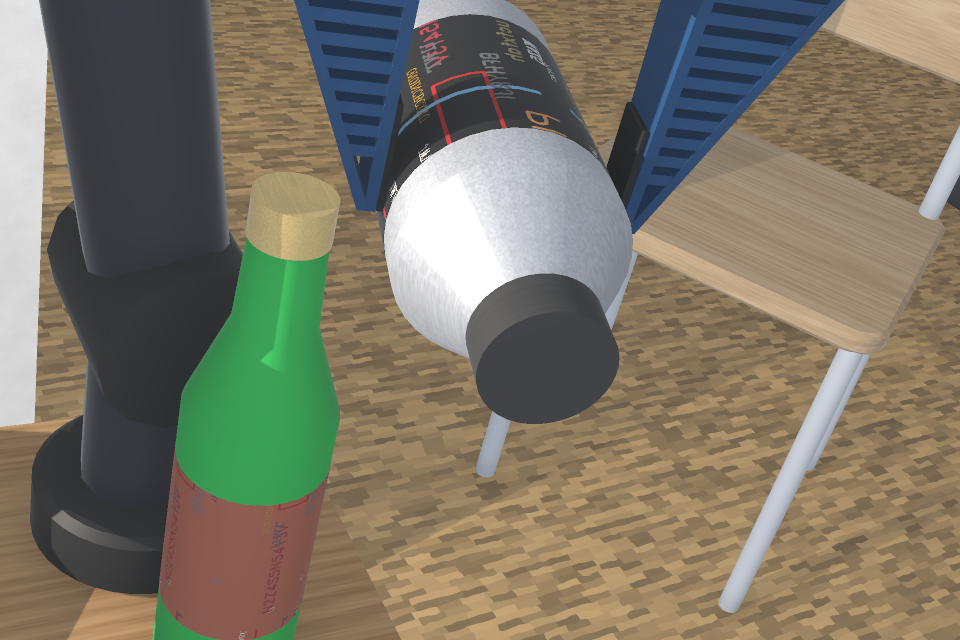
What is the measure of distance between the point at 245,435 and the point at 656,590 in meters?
1.290

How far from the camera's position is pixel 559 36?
3.265 metres

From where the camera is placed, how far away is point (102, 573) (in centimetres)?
55.0

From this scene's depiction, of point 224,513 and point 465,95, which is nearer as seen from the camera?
point 465,95

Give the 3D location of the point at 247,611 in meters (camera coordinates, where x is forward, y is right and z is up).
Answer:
(0.495, -0.092, -0.115)

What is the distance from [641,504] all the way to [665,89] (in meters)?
1.556

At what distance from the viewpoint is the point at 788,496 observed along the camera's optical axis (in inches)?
60.56

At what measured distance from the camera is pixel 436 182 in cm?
26.9

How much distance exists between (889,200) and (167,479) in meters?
1.383

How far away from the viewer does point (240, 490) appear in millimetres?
458

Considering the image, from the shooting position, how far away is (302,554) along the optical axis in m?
0.496

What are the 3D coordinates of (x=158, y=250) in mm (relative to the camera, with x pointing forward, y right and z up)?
(478, -123, 27)

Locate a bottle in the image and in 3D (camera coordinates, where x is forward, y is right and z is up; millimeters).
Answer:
(255,433), at (447, -80, -41)

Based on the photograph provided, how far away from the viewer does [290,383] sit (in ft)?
1.461

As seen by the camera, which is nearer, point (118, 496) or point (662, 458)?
point (118, 496)

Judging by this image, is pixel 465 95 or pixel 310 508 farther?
pixel 310 508

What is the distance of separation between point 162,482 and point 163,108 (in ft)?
0.604

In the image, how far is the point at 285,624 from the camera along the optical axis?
51.7 centimetres
